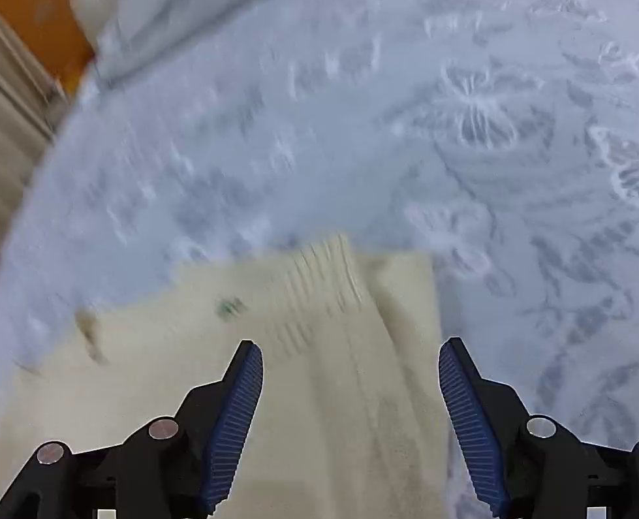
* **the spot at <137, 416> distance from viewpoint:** 25cm
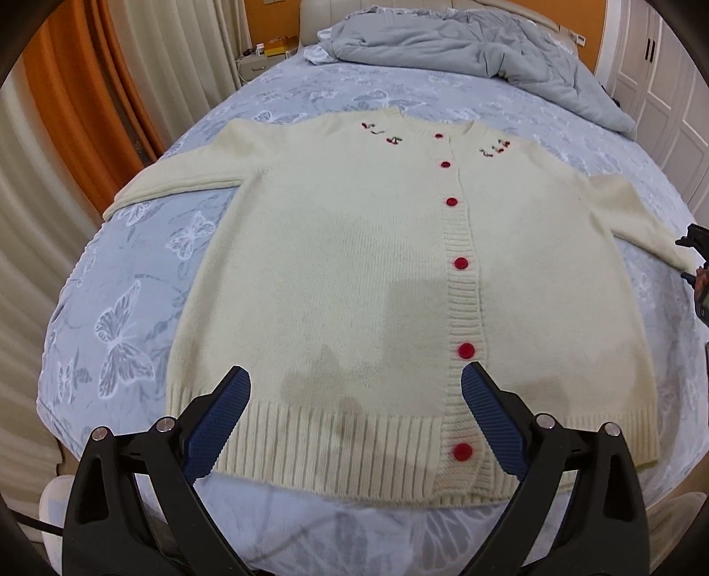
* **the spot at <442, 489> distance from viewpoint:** 14cm
